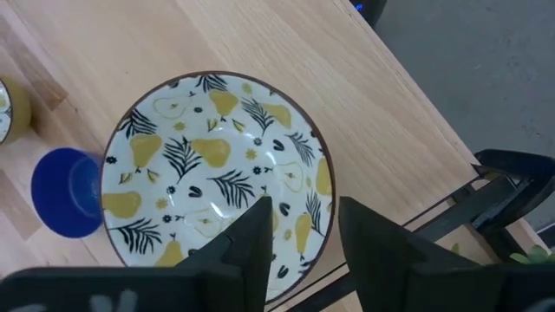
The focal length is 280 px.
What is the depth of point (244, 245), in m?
0.068
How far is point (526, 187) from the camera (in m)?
0.276
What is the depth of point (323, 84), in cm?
18.2
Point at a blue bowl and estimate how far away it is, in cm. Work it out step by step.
Pixel: (66, 173)
Opposite edges: (65, 148), (67, 236)
Size in the image = sqrt((67 - 65)^2 + (236 - 148)^2) = 88 px
True size: about 11.6 cm
Depth = focal length * true size / size in the image = 280 * 11.6 / 88 = 36.9 cm
